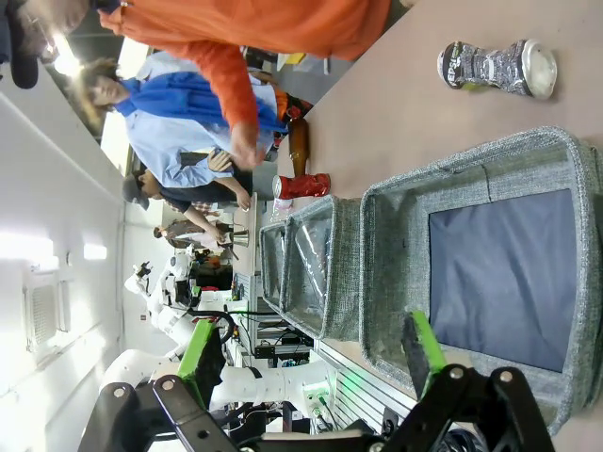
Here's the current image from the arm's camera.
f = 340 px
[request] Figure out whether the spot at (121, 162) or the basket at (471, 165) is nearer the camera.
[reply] basket at (471, 165)
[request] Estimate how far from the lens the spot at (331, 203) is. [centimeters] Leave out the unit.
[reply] 53.9
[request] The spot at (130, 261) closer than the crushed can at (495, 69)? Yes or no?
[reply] no
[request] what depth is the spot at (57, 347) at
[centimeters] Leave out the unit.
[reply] 248.3
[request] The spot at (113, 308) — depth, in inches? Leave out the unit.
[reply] 177.3
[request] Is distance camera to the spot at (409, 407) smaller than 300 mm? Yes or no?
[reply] no
